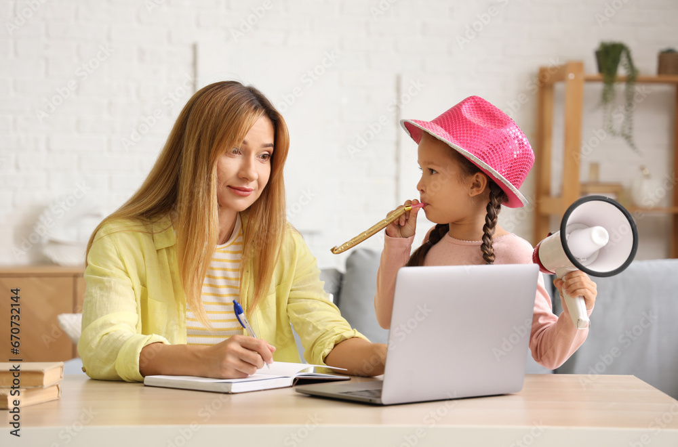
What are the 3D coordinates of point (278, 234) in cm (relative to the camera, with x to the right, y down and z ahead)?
(-14, 3, 152)

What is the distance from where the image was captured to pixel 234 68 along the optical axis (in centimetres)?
364

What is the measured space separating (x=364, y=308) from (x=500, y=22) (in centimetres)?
231

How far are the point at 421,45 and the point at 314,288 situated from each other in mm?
2616

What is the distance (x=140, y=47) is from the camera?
3613mm

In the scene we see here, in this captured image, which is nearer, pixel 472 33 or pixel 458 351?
pixel 458 351

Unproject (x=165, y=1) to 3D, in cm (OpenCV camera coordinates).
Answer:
(-95, -121, 363)

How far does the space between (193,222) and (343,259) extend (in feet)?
7.76

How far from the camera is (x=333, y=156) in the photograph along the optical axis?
12.4 ft

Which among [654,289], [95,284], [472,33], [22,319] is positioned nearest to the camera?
[95,284]

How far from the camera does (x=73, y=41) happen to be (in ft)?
11.7

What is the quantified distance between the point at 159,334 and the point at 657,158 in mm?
3468

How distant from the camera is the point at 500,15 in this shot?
153 inches

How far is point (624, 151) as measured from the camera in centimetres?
394

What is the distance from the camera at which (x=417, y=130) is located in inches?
54.7

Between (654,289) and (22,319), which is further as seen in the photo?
(22,319)

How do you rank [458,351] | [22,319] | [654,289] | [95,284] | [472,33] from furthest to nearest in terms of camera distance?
[472,33] > [22,319] > [654,289] > [95,284] > [458,351]

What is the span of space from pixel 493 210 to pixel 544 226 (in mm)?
2745

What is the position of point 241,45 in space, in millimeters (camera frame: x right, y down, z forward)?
(-540, -985, 3678)

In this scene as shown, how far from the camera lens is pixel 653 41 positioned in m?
3.95

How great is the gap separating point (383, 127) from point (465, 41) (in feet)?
2.28

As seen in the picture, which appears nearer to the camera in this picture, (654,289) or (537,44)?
(654,289)

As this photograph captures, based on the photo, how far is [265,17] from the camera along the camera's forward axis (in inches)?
146
